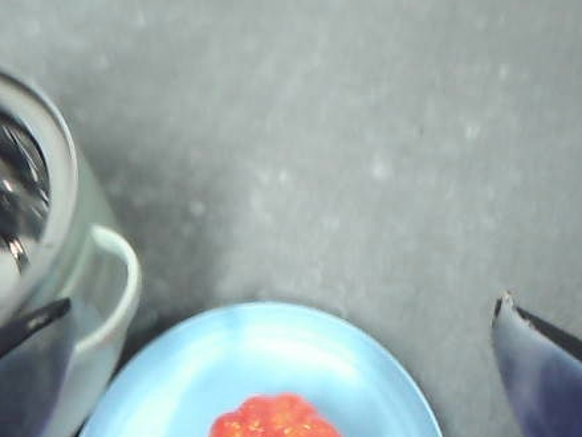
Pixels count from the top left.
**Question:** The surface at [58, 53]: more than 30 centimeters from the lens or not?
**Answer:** Yes

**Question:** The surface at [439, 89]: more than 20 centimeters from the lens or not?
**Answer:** Yes

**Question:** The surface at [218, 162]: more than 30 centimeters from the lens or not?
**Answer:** Yes

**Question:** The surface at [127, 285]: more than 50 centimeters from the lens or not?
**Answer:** No

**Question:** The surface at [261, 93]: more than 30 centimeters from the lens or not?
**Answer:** Yes

